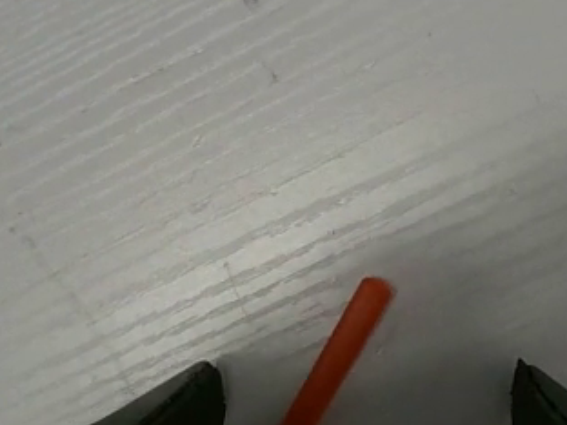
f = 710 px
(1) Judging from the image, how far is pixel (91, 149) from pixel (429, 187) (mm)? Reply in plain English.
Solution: Around 71 mm.
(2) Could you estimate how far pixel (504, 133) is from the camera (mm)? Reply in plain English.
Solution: About 146 mm from the camera.
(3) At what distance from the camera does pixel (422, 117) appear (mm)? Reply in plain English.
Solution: It's 149 mm away.
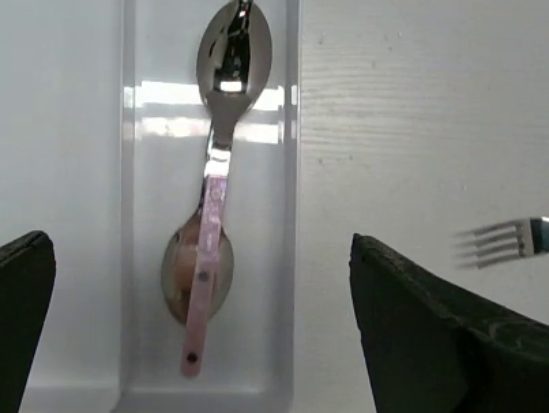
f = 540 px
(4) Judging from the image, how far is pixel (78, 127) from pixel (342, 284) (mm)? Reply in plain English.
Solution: Around 188 mm.
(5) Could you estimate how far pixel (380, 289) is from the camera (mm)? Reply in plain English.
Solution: About 124 mm from the camera.
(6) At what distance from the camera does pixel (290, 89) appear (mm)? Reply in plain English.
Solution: It's 322 mm away.
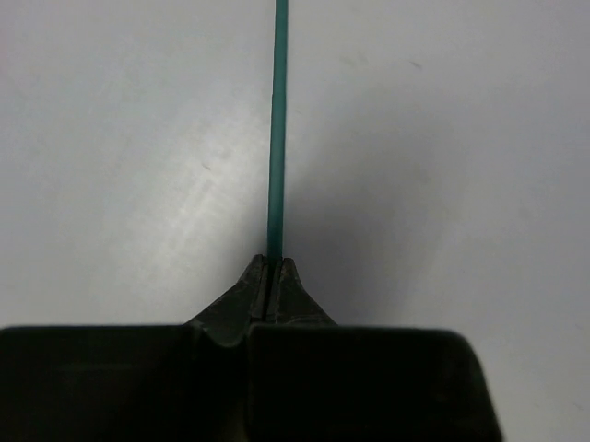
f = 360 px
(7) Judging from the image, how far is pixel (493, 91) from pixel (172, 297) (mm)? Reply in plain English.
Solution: Around 160 mm.
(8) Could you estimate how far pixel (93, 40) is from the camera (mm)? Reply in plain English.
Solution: About 140 mm from the camera.
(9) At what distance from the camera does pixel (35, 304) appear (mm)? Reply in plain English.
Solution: It's 146 mm away.
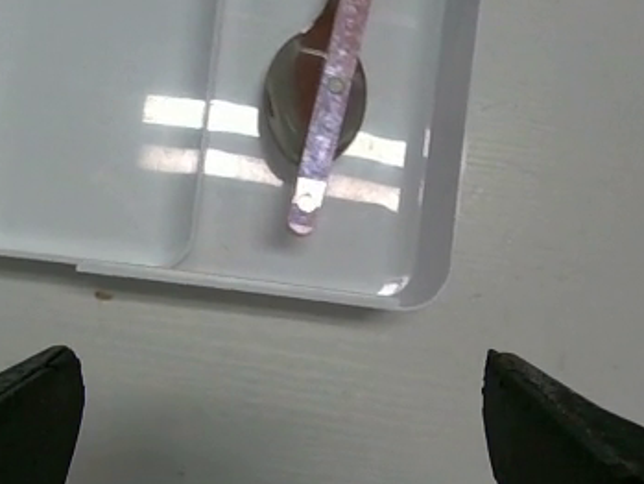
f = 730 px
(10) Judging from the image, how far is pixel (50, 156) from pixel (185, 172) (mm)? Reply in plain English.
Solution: Around 53 mm.
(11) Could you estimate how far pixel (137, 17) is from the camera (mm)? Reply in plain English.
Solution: About 293 mm from the camera.
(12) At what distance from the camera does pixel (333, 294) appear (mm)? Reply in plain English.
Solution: It's 295 mm away.
